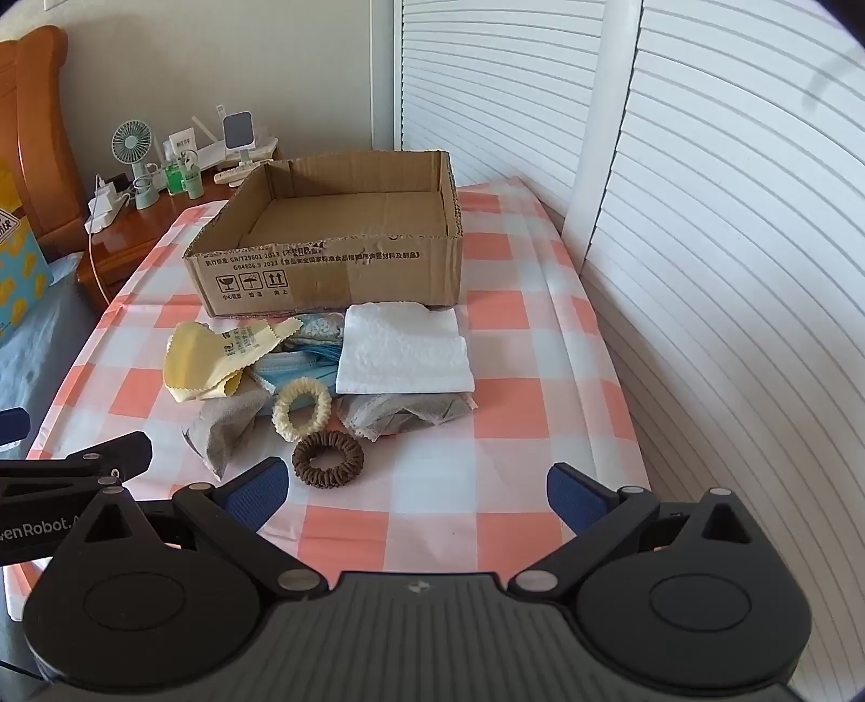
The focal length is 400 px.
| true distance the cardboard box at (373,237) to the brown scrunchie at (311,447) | 170 millimeters |
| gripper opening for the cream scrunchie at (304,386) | 45 millimeters |
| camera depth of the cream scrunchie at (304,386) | 278 millimeters |
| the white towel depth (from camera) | 307 millimeters |
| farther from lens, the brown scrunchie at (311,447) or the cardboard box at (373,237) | the cardboard box |
